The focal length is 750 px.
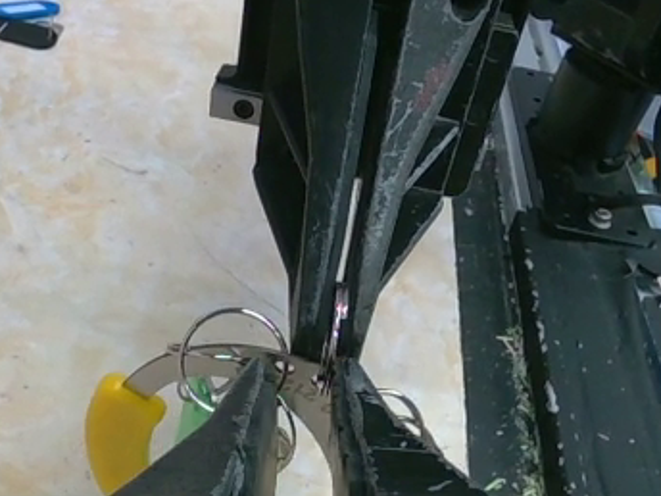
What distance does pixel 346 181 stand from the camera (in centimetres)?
15.3

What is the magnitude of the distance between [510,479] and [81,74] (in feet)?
1.143

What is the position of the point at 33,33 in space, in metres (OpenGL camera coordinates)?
(-0.196, 0.141, -0.491)

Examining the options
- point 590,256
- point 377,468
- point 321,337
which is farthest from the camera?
point 590,256

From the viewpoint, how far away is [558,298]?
0.406m

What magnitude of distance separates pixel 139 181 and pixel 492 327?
8.14 inches

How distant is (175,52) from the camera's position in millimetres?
517

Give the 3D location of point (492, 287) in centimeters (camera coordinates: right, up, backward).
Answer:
(9.2, -2.3, -43.2)

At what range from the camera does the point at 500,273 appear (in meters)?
0.442

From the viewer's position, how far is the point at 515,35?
0.188 m

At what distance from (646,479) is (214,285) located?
213 mm

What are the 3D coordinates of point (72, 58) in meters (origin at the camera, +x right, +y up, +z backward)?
(-0.168, 0.122, -0.484)

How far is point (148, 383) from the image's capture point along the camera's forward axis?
18.3 cm

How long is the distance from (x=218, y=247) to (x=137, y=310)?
6.0cm

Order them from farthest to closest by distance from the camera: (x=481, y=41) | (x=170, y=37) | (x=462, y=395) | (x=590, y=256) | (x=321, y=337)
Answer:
1. (x=170, y=37)
2. (x=590, y=256)
3. (x=462, y=395)
4. (x=481, y=41)
5. (x=321, y=337)

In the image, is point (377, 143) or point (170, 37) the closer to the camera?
point (377, 143)

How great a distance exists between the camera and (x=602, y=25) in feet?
1.430

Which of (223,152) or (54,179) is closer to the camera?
(54,179)

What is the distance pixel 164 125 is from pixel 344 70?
12.46 inches

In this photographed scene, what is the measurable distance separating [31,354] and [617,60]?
35.6cm

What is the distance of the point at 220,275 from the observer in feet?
1.202

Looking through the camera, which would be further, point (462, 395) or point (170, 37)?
point (170, 37)

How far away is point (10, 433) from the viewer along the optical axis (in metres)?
0.278
